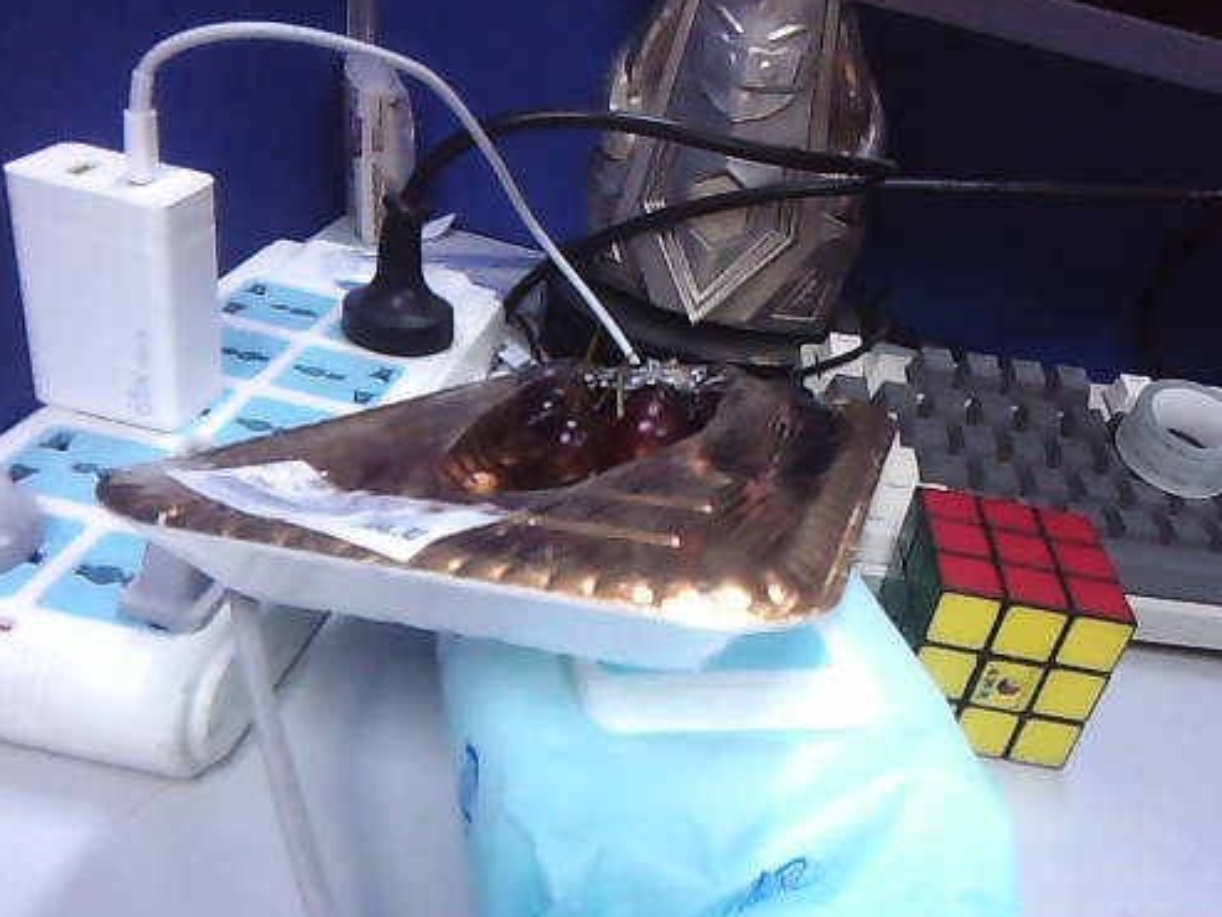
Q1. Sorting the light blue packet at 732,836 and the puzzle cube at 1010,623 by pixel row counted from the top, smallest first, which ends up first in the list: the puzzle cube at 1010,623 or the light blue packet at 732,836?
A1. The puzzle cube

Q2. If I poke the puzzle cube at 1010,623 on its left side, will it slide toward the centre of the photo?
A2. No

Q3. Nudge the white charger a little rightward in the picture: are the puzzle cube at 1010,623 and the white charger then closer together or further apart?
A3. Closer together

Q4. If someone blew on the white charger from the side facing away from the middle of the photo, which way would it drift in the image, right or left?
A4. Right

